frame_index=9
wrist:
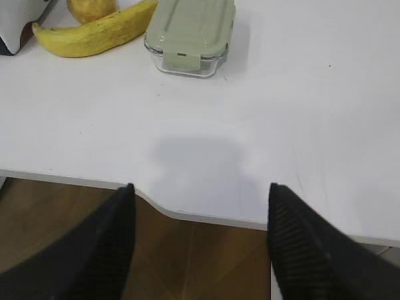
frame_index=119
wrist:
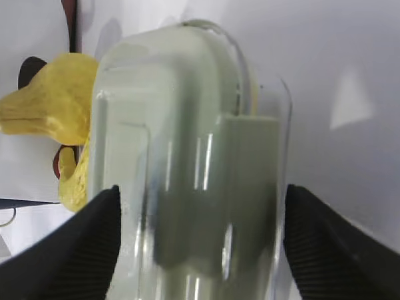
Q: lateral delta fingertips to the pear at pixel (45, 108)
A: 11.1 cm to the left
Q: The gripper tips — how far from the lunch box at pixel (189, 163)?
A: 2.4 cm
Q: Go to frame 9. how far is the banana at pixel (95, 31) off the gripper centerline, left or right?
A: 13.2 cm to the left
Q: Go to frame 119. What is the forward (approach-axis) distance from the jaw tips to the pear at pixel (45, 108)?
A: 13.3 cm
